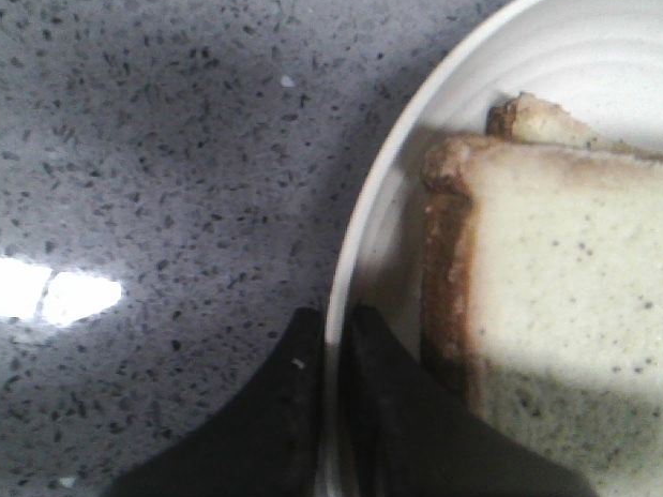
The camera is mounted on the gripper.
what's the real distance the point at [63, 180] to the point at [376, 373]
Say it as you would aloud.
eight centimetres
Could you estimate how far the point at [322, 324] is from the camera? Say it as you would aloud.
eleven centimetres
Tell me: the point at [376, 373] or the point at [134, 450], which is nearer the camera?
the point at [376, 373]
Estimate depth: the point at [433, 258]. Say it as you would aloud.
eleven centimetres
